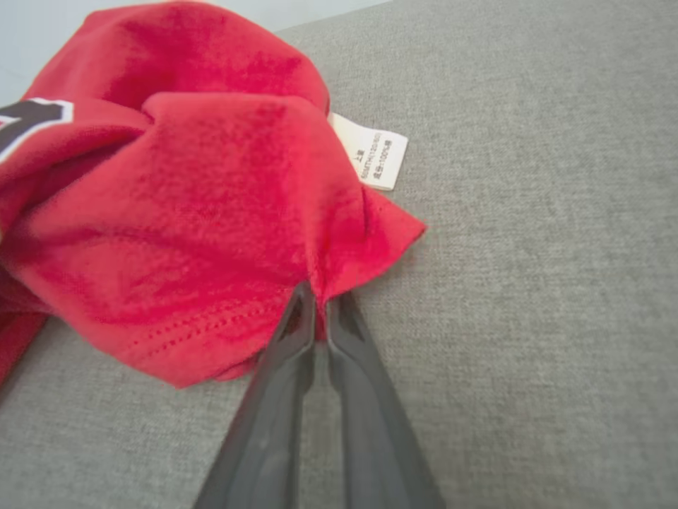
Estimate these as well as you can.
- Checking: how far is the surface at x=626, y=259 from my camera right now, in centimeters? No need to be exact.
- Its depth is about 9 centimeters.
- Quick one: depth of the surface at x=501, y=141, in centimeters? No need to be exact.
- The camera is 13 centimeters from the surface at x=501, y=141.
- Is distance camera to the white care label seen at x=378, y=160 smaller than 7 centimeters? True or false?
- false
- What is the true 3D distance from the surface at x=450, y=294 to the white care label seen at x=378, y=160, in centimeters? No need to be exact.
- About 6 centimeters apart.
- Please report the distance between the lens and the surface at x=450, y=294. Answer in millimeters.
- It's roughly 98 millimeters from the lens.
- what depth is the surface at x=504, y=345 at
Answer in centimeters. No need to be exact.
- It's 9 centimeters away.
